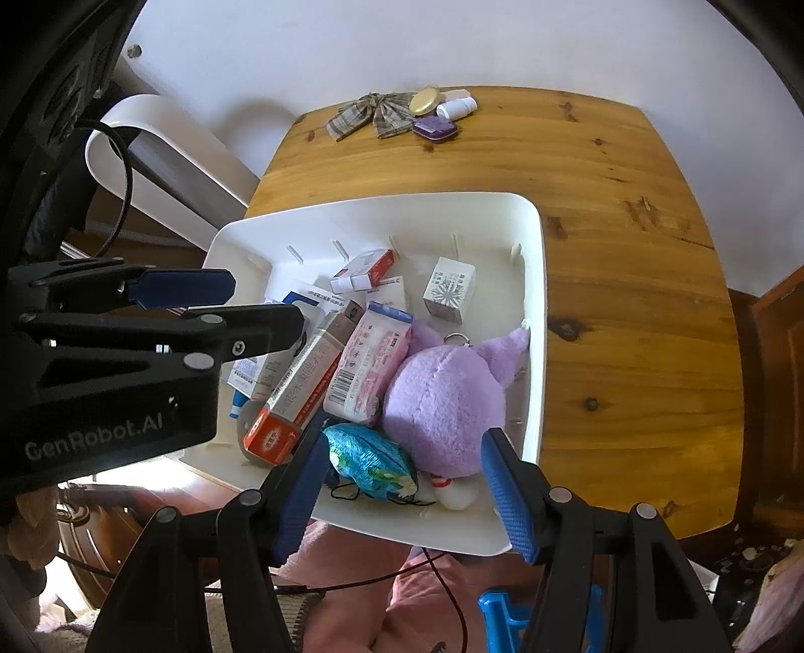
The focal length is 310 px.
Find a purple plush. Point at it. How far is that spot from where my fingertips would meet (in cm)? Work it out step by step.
Where the fingertips would meet: pixel (408, 431), depth: about 12.9 cm
Purple plush: pixel (445, 395), depth: about 19.3 cm
Forward = object depth - fingertip depth = 19.3 - 12.9 = 6.4 cm
Right of the fingertips: about 2.4 cm
Down from the fingertips: about -0.5 cm
Distance = sqrt(forward^2 + right^2 + down^2) = sqrt(6.4^2 + 2.4^2 + (-0.5)^2) = 6.9 cm
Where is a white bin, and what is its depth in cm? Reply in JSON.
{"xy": [492, 232], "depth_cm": 25.1}
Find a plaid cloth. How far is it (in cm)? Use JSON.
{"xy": [389, 112], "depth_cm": 37.2}
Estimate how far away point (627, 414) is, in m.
0.219
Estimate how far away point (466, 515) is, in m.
0.216
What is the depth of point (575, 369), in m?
0.238
